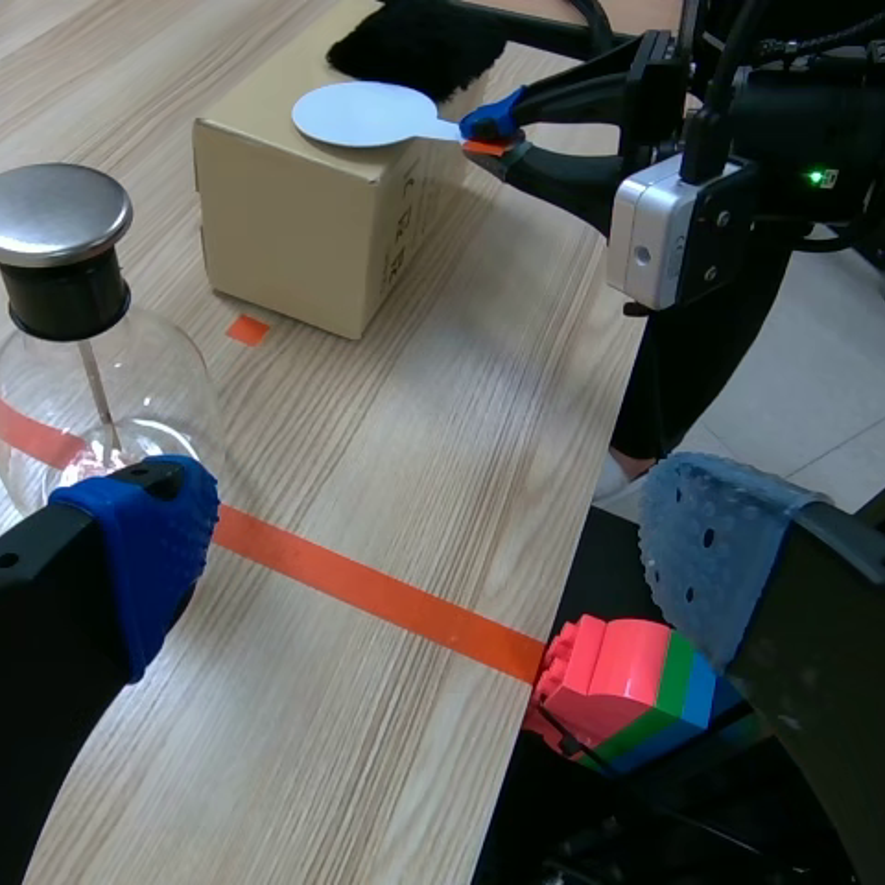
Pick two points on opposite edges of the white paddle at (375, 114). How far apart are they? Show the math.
Real span ≈ 7.2 cm
Endpoints: (292, 114), (437, 114)
Apparent span = 437 − 292 = 145 px
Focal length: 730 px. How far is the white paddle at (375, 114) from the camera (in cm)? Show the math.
Depth = focal length × real span / apparent span = 730 × 7.2 / 145 = 36.2 cm
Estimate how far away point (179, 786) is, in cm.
27.0
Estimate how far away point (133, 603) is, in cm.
10.2
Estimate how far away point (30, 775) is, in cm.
8.5
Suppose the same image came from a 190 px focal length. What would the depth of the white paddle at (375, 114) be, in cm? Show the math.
Depth = focal length × real span / apparent span = 190 × 7.2 / 145 = 9.4 cm
